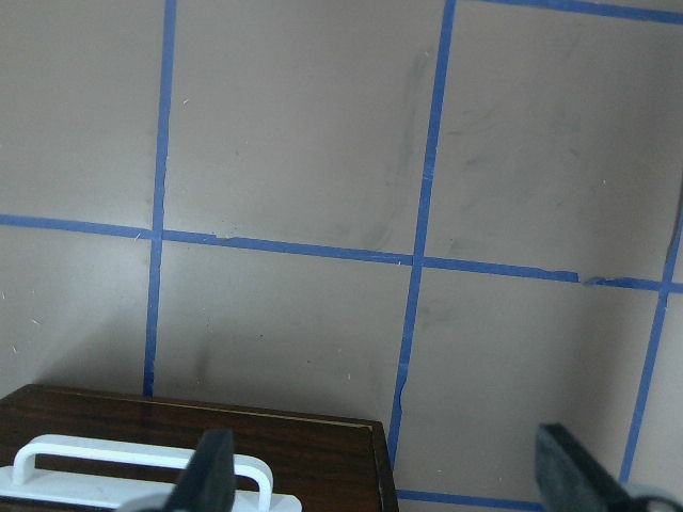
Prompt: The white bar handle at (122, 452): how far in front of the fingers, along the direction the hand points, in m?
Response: 0.152 m.

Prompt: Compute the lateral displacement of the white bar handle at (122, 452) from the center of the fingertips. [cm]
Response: 15.6 cm left.

